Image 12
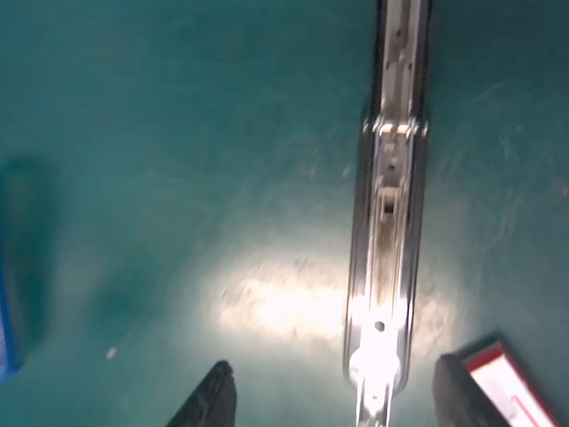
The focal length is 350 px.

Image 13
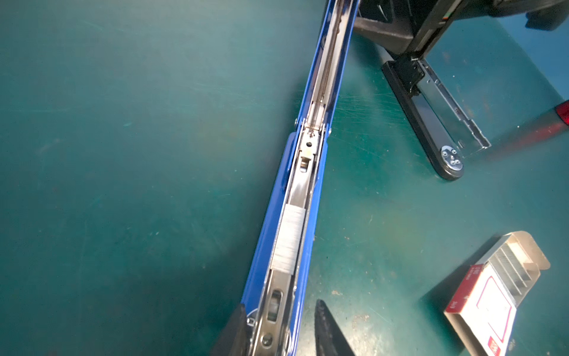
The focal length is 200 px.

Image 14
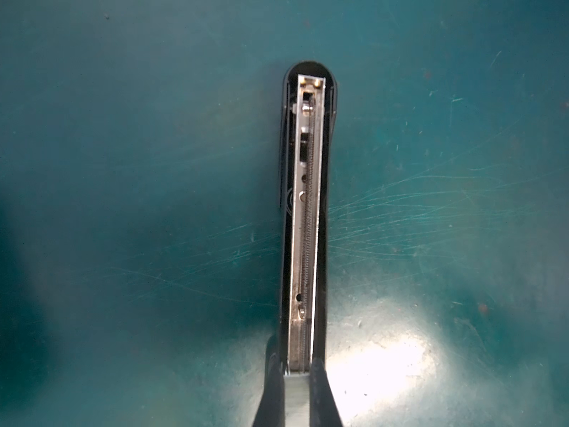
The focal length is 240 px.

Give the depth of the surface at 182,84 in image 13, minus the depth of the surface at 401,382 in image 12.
-41 millimeters
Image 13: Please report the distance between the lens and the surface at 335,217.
Approximately 157 millimeters
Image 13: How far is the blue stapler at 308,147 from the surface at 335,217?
Approximately 64 millimeters
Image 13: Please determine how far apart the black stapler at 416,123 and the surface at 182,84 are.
Approximately 236 millimeters
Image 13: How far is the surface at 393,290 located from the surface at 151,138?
Approximately 203 millimeters
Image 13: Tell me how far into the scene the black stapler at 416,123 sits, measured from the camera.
Approximately 217 millimeters
